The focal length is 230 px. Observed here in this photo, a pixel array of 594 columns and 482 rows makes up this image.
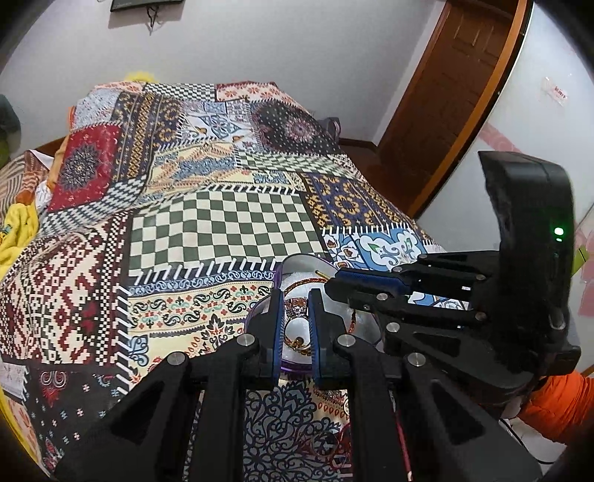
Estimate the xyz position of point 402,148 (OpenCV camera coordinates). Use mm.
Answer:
(949, -824, 1809)

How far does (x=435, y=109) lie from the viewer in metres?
1.411

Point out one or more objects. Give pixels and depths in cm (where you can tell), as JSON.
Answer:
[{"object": "small ornate earring", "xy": [295, 307], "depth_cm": 16.3}, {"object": "wooden door", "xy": [446, 93], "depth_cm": 127.1}, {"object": "box", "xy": [297, 261], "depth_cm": 19.2}, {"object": "orange sleeve", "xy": [550, 408]}]

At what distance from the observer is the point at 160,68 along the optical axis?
809 mm

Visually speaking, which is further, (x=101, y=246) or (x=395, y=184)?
(x=395, y=184)

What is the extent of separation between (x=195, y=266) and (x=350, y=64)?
1.802m

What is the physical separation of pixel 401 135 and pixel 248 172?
1997 mm

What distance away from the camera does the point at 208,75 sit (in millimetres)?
998

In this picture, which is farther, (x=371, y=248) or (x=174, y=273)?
(x=371, y=248)

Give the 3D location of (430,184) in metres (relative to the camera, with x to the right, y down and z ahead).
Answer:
(0.731, -0.302, 1.079)

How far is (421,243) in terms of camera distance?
32.9cm

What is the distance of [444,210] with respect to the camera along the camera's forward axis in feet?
3.472

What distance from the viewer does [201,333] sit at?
0.154 m

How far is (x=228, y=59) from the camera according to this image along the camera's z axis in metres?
0.972

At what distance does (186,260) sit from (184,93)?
63.5 cm

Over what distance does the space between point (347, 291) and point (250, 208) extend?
15.2 centimetres

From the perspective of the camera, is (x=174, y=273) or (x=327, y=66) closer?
(x=174, y=273)

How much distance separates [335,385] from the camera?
0.218ft
